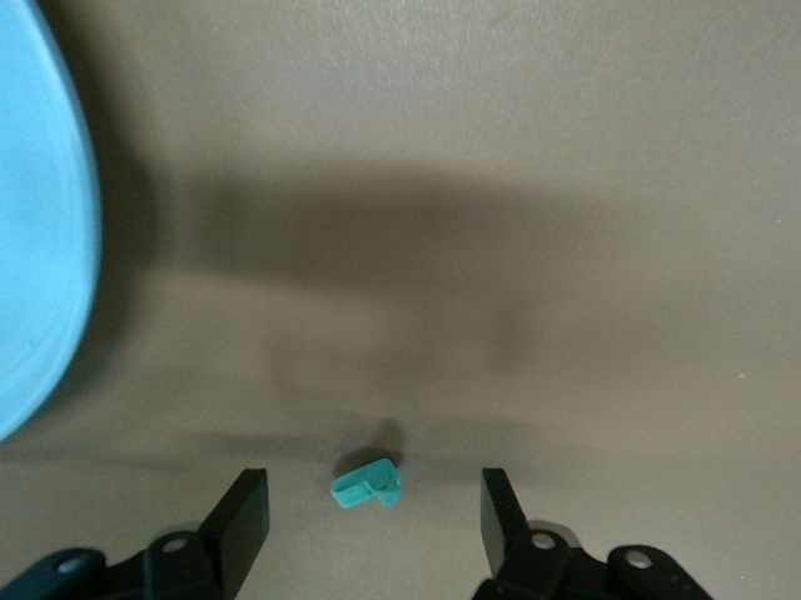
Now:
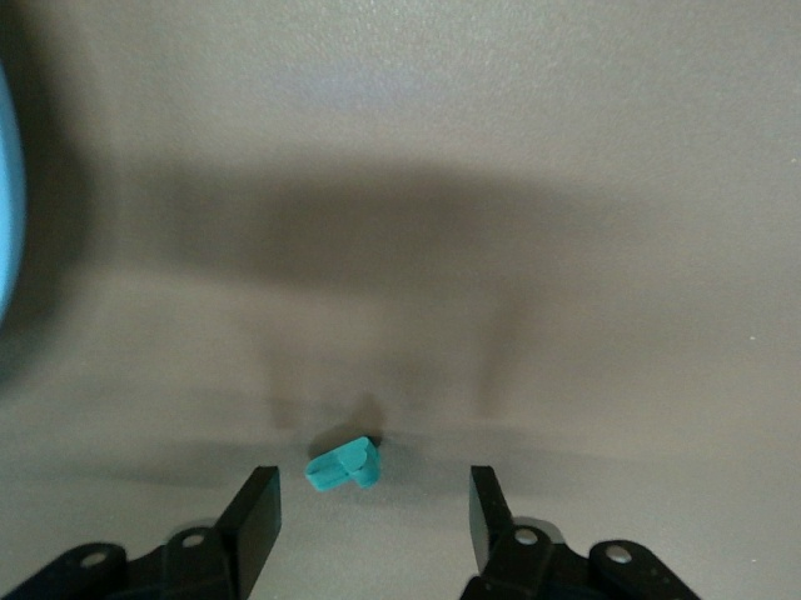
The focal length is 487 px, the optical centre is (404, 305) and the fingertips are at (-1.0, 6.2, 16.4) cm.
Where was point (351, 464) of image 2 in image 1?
[374, 483]
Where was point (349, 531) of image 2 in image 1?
[368, 544]
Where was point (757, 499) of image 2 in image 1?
[762, 502]
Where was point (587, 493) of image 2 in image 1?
[596, 493]
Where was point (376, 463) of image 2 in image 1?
[396, 483]
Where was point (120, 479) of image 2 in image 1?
[157, 469]
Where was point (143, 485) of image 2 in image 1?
[175, 476]
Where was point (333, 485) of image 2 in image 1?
[356, 502]
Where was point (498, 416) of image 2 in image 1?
[507, 418]
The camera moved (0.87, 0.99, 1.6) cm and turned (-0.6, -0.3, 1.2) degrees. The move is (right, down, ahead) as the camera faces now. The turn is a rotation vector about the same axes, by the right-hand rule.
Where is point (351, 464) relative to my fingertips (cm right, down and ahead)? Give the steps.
Same point in image 1: (374, 483)
Lens distortion: small
Without the rotation = (374, 483) rotated by (0.6, 0.3, -1.2) degrees = (380, 478)
Shift in x = 380 - 351 = 29 px
Pixels from centre = 380 - 404 = -24 px
Depth = (focal length * move right - pixels from centre * move ahead) / shift = (487 * 0.87 - (-24) * 1.6) / 29 = (423.69 - (-38.4)) / 29 = 462.09 / 29 = 15.9 cm
Right of the camera = (x - centre x) * depth / focal length = (351 - 404) * 15.9 / 487 = -1.7 cm
Down from the camera = (y - centre y) * depth / focal length = (464 - 305) * 15.9 / 487 = 5.2 cm
Offset = (right, down, depth) - fingertips = (-1.7, 5.2, 15.9) - (-1.0, 6.2, 16.4) = (-0.7, -1.0, -0.5) cm
Would closing now pinch that exact spot? maybe
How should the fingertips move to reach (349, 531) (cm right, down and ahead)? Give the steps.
Same point in image 1: (368, 544)
Lens distortion: small
Without the rotation = (368, 544) rotated by (0.6, 0.3, -1.2) degrees = (376, 538)
Shift in x = 376 - 349 = 27 px
Pixels from centre = 376 - 404 = -28 px
Depth = (focal length * move right - pixels from centre * move ahead) / shift = (487 * 0.87 - (-28) * 1.6) / 27 = (423.69 - (-44.8)) / 27 = 468.49 / 27 = 17.4 cm
Right of the camera = (x - centre x) * depth / focal length = (349 - 404) * 17.4 / 487 = -2.0 cm
Down from the camera = (y - centre y) * depth / focal length = (531 - 305) * 17.4 / 487 = 8.1 cm
Offset = (right, down, depth) - fingertips = (-2.0, 8.1, 17.4) - (-1.0, 6.2, 16.4) = (-1.0, 1.9, 1.0) cm
Would closing now pinch that exact spot? no
